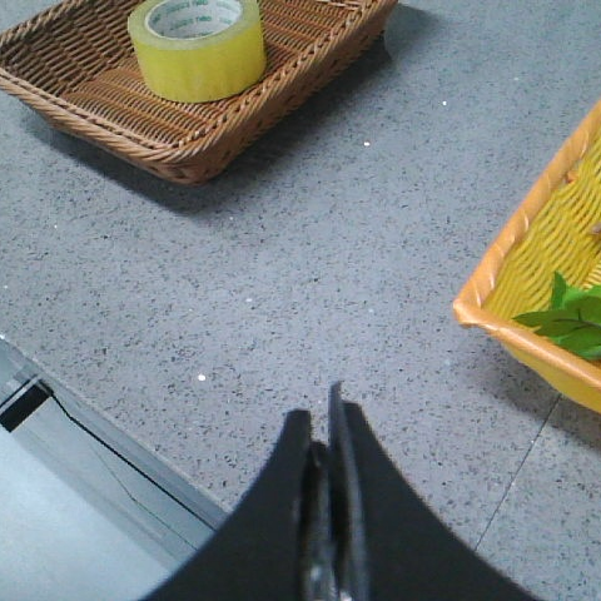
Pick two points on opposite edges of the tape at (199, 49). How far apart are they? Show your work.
Real size ≈ 10.5 cm
Edge pixels: (135, 51), (263, 51)
Size in pixels = 263 − 135 = 128 px
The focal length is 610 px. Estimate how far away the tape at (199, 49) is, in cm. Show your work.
Depth = focal length × real size / size in pixels = 610 × 10.5 / 128 = 50.0 cm
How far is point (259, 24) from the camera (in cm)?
51.4
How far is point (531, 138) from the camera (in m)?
0.493
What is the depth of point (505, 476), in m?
0.321
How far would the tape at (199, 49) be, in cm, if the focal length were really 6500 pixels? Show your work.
Depth = focal length × real size / size in pixels = 6500 × 10.5 / 128 = 533.2 cm
